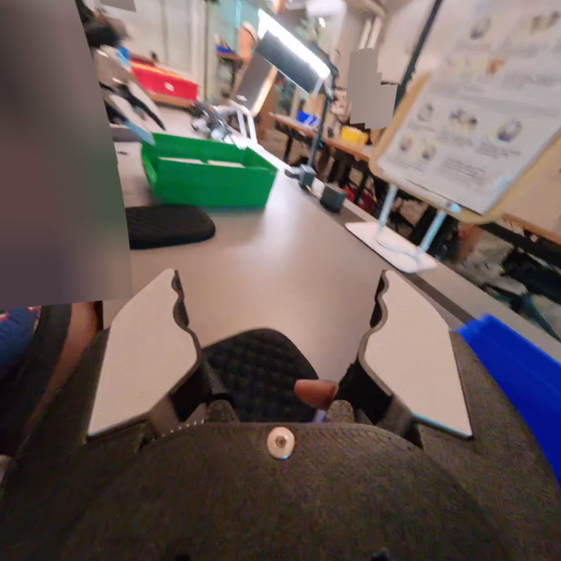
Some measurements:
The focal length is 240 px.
Question: Camera distance of pixel (x=128, y=166)? Answer in mm. Leave out the unit.
Answer: 651

Question: Is pixel (x=304, y=151) or pixel (x=181, y=100) the nearer one?
Answer: pixel (x=181, y=100)

Question: Of pixel (x=210, y=198) and pixel (x=225, y=57), which sits deeper in the scene?
Answer: pixel (x=225, y=57)

Question: i need the depth for pixel (x=223, y=454)
Answer in mm. Leave out the unit.
Answer: 48

Question: Camera distance of pixel (x=424, y=492)? Answer in mm. Leave out the unit.
Answer: 43

Question: Quick check: how far is pixel (x=424, y=492) from pixel (x=181, y=100)? Answer in mm. Leave out the unit.
Answer: 2175

Question: Distance between pixel (x=128, y=166) and pixel (x=225, y=57) please
Answer in mm. Leave out the unit.
Answer: 4790

